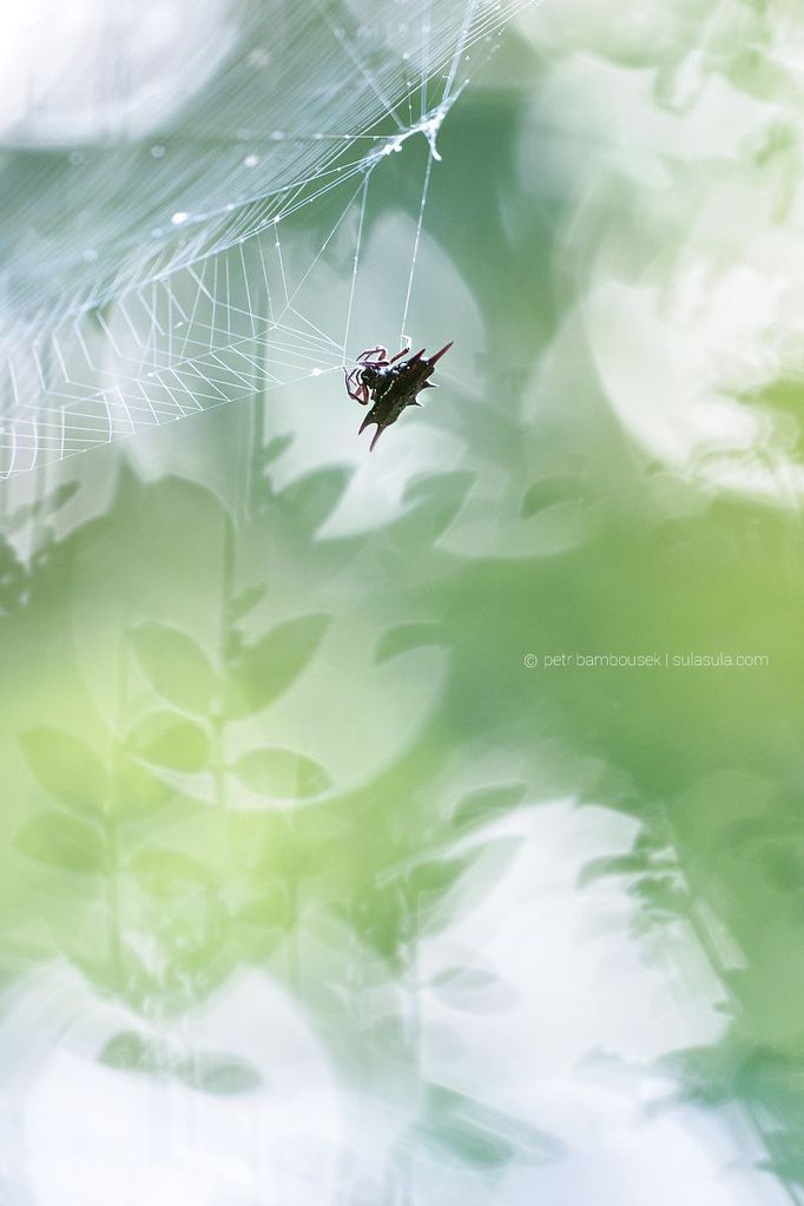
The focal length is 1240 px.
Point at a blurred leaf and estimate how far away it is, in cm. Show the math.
Location: (482, 1132)
Edge pixels: (424, 1112), (564, 1155)
Span in pixels = sqrt((564 - 424)**2 + (1155 - 1112)**2) = 146 px
True span ~ 3.5 cm
Distance from the camera = focal length * true span / span in pixels = 1240 * 3.5 / 146 = 29.7 cm
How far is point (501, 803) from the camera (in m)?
0.318
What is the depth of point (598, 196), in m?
0.329
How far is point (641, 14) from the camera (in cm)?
32.6
